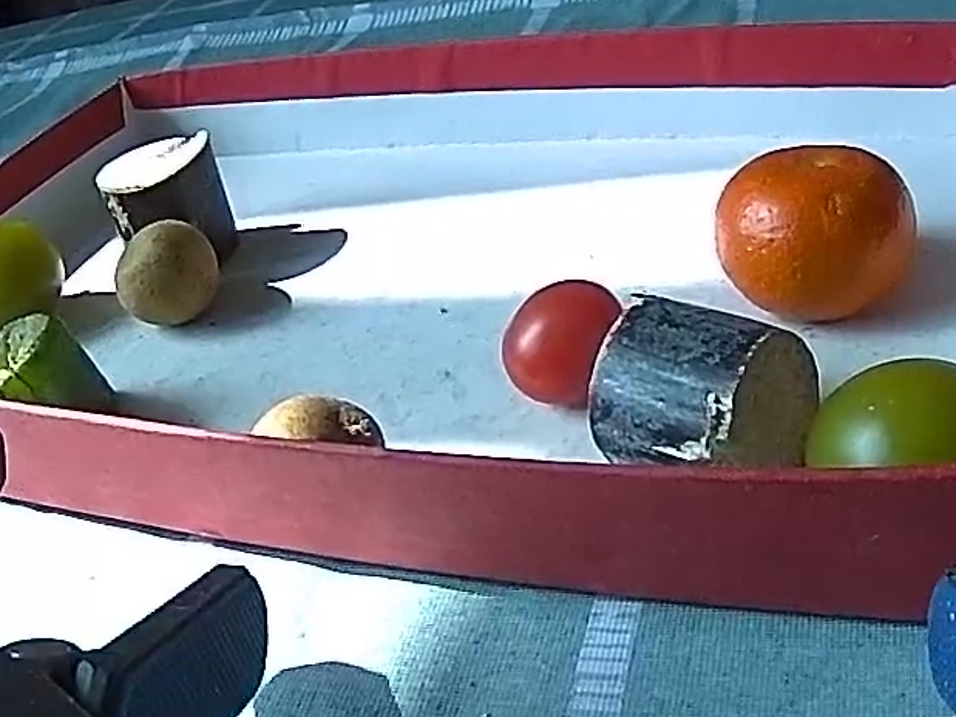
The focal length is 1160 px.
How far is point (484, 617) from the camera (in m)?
0.20
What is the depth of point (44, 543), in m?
0.23
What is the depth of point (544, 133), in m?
0.36
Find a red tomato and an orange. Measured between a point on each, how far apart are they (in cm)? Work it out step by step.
Red tomato: at (555, 337), depth ~ 23.8 cm
Orange: at (813, 226), depth ~ 24.4 cm
Difference across the image ~ 5.9 cm
Depth difference = 24.4 - 23.8 = 0.6 cm
Total distance = sqrt(difference across the image**2 + depth difference**2) = sqrt(5.9**2 + 0.6**2) = 5.9 cm
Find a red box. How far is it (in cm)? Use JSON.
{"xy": [864, 546], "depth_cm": 17.0}
